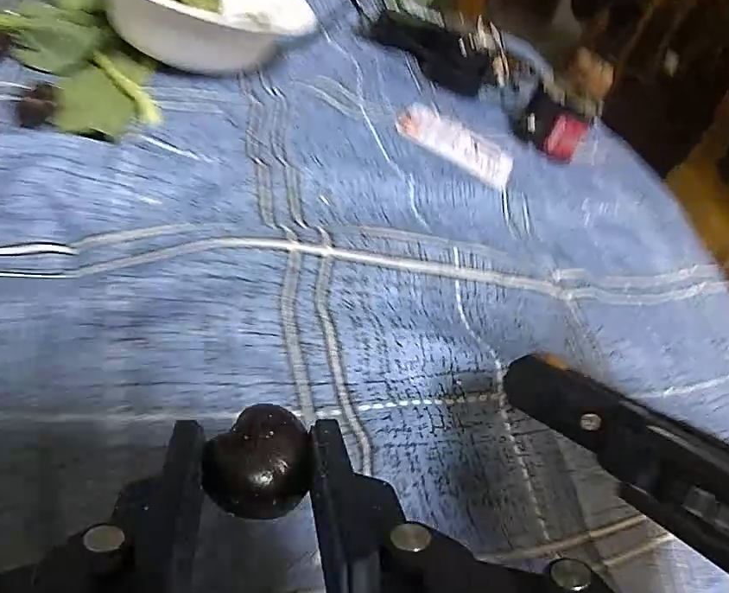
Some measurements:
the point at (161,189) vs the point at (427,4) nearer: The point at (161,189)
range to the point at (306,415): 18.6 cm
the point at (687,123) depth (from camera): 224.7 cm
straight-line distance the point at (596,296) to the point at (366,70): 24.2 cm
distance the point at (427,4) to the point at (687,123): 184.1 cm
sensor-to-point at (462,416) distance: 21.3 cm
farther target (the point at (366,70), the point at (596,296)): The point at (366,70)
